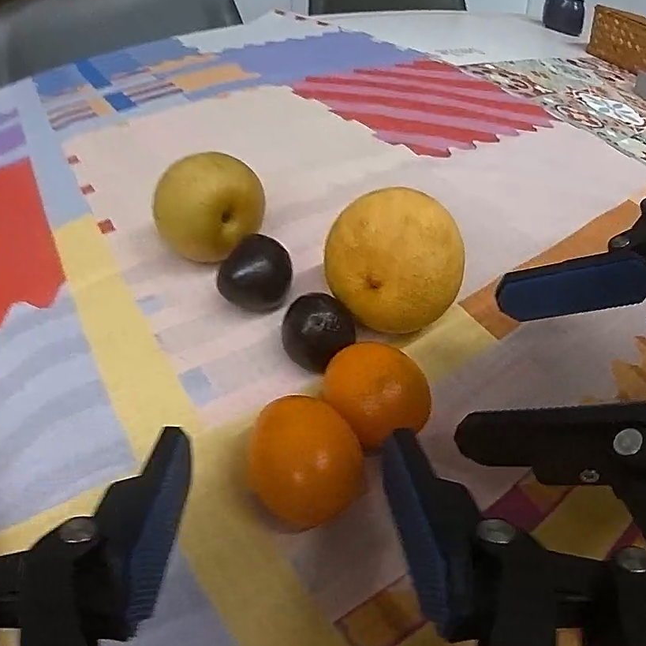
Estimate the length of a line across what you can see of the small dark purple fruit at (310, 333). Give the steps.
True size ≈ 2.4 cm
Endpoints: (288, 355), (342, 304)
Apparent size = √((342 - 288)² + (355 - 304)²) = 74 px
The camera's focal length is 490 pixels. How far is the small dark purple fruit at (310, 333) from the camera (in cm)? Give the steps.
Depth = focal length × true size / apparent size = 490 × 2.4 / 74 = 15.9 cm
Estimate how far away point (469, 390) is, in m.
0.161
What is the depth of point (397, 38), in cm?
51.7
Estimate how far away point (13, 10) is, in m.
0.451
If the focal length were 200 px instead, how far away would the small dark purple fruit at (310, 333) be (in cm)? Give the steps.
Depth = focal length × true size / apparent size = 200 × 2.4 / 74 = 6.5 cm
